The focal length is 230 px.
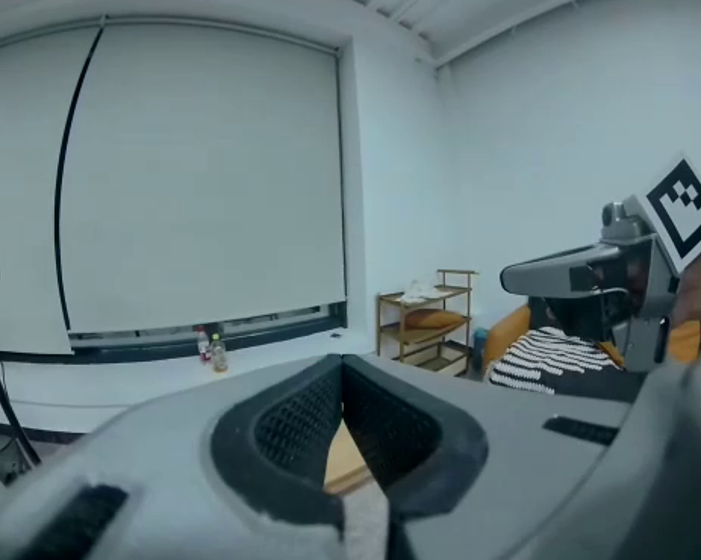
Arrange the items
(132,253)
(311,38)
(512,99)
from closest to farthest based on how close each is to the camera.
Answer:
(132,253) < (311,38) < (512,99)

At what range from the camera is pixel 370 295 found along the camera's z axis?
152.7cm

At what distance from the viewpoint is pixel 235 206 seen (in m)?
1.184

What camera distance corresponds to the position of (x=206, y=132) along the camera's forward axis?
1.004 metres

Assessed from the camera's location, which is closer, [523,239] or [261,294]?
[261,294]

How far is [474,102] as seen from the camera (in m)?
1.543

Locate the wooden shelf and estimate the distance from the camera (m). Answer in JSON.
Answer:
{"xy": [426, 336], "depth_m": 1.426}

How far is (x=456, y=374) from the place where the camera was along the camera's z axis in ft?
5.377

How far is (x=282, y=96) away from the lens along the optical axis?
1185 millimetres

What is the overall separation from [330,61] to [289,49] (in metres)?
0.344

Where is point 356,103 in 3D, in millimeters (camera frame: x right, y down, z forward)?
(51, -1193, 1279)

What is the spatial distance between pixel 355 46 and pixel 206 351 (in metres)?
2.308

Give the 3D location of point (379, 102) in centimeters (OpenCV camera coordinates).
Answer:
(22.2, -127.8, 135.2)

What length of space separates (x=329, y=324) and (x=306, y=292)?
39.1 cm

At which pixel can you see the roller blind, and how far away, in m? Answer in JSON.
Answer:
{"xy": [203, 176], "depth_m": 1.055}

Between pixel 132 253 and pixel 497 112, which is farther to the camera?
pixel 497 112

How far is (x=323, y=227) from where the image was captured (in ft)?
4.957

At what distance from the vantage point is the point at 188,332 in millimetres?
1357

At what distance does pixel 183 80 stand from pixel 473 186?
2.315 m
